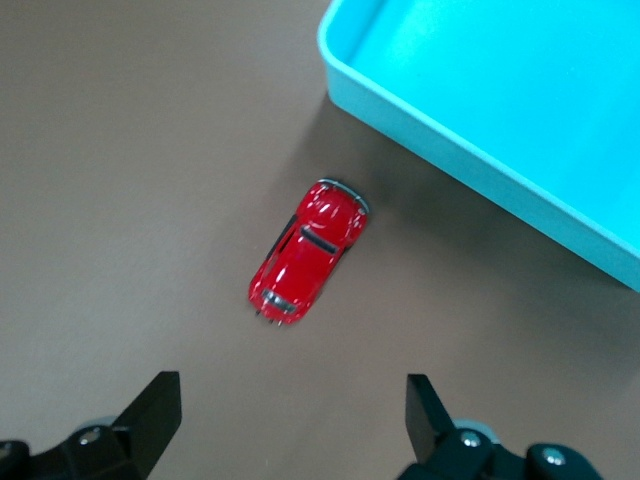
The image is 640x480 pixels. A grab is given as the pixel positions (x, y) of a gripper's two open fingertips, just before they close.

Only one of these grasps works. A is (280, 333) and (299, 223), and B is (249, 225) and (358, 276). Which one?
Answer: B

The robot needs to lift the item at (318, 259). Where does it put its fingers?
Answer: [[268, 225], [343, 276]]

